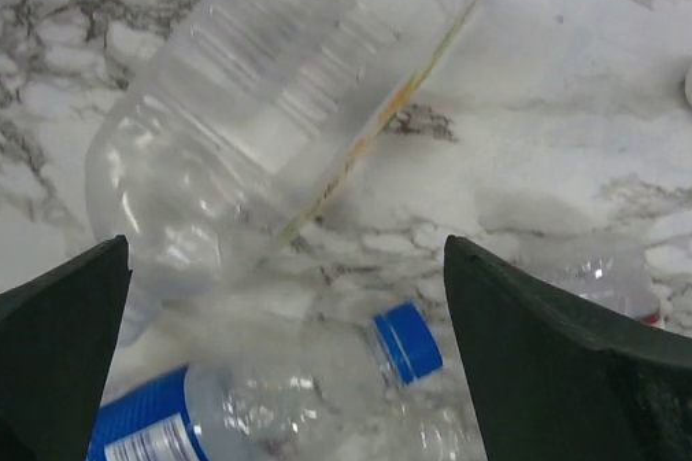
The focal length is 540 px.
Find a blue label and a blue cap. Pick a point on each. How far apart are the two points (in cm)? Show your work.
Blue label: pixel (145, 458), depth ~ 20.0 cm
Blue cap: pixel (407, 339), depth ~ 21.1 cm
Gap across the image ~ 10.8 cm
Depth gap = 21.1 - 20.0 = 1.1 cm
Straight-line distance = sqrt(gap across the image**2 + depth gap**2) = sqrt(10.8**2 + 1.1**2) = 10.9 cm
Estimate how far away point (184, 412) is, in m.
0.204
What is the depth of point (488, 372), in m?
0.113
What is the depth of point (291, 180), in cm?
18.8
